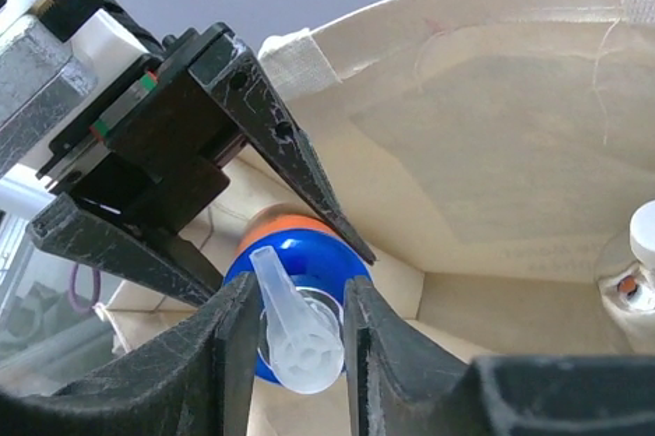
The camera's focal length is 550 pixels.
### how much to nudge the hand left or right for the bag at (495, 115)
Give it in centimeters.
Right: 9.8 cm

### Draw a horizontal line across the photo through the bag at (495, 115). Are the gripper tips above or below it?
Below

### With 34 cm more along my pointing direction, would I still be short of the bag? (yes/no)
No

